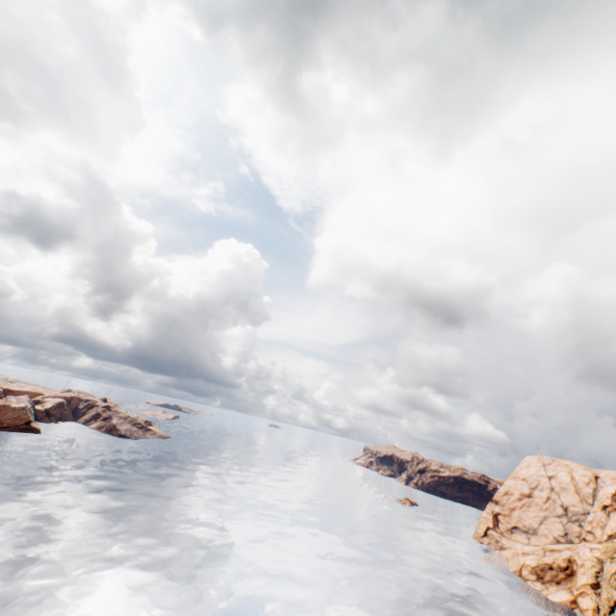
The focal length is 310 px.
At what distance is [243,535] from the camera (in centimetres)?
5847

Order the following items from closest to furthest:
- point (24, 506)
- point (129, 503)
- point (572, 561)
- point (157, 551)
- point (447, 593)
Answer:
1. point (157, 551)
2. point (24, 506)
3. point (447, 593)
4. point (129, 503)
5. point (572, 561)

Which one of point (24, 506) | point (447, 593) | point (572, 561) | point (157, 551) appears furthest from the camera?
point (572, 561)

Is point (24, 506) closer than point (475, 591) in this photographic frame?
Yes

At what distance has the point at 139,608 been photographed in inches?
1353

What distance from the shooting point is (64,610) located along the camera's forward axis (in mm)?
31812

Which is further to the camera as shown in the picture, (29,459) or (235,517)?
(29,459)

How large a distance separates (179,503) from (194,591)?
30952mm

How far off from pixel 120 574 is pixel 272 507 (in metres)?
44.6

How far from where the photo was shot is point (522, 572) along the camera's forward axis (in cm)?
6981

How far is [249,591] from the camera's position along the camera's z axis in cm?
4197

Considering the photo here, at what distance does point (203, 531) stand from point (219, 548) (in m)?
6.29

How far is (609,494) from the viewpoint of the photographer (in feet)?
239

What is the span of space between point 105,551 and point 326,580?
3340cm

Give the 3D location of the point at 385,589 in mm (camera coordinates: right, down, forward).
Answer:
(12775, 46417, 50781)

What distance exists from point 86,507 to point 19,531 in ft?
40.6

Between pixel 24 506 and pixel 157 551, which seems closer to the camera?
pixel 157 551

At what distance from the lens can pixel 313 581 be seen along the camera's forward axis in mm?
48031

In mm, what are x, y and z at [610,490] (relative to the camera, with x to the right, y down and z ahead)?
(72237, 43526, 73500)

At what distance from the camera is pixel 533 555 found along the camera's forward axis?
71.2m

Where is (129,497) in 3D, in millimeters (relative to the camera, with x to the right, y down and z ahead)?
(-37172, 39377, 64125)

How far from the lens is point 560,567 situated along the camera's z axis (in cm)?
6562

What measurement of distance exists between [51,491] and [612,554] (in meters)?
104
